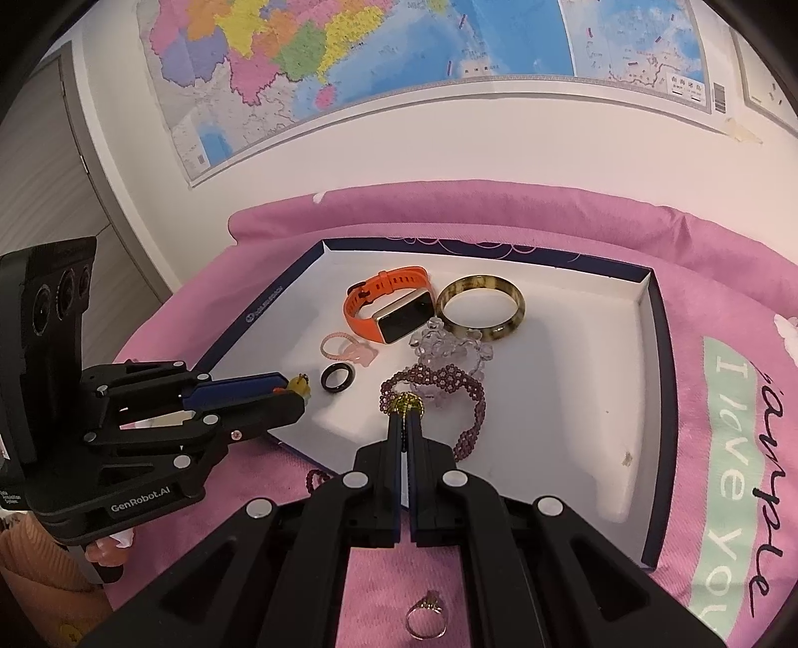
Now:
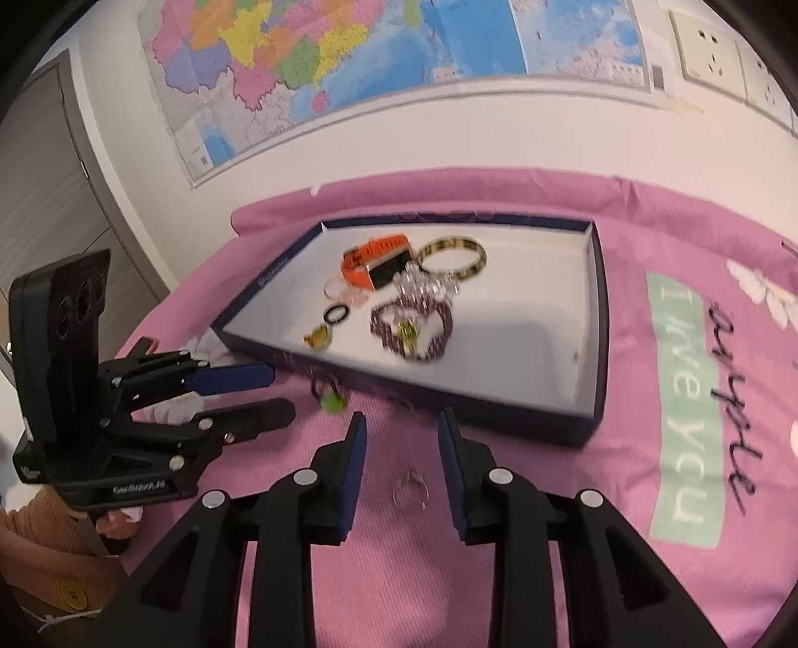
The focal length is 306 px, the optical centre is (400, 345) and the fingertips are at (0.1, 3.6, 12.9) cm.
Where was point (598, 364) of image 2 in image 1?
[658, 473]
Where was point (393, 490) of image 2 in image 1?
[407, 616]
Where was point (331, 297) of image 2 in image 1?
[330, 354]
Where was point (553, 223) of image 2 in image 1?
[605, 266]
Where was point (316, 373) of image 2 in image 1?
[311, 470]
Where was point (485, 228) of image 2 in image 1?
[521, 265]
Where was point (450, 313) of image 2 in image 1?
[483, 393]
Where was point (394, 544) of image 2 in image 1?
out of view
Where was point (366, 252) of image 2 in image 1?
[376, 287]
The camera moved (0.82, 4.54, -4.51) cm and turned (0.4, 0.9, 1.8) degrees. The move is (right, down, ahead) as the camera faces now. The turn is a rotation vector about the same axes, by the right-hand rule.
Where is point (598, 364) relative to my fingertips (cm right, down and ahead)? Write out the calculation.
Match in image 1: (658, 473)
Lens distortion: too large to triangulate
Depth ≈ 13.2 cm
Right of the camera ≈ 10.1 cm
Down from the camera ≈ 1.0 cm
From the fingertips = (right, down, depth) − fingertips = (10.1, 1.0, 13.2) − (0.1, 3.6, 12.9) = (10.0, -2.6, 0.3) cm
Would the fingertips close on that exact spot? no
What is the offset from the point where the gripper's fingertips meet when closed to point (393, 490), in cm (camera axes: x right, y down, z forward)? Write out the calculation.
Match in image 1: (407, 616)
Lens distortion: too large to triangulate
Depth ≈ 13.8 cm
Right of the camera ≈ -0.4 cm
Down from the camera ≈ 7.1 cm
From the fingertips = (right, down, depth) − fingertips = (-0.4, 7.1, 13.8) − (0.1, 3.6, 12.9) = (-0.5, 3.5, 0.9) cm
Would the fingertips close on that exact spot? no
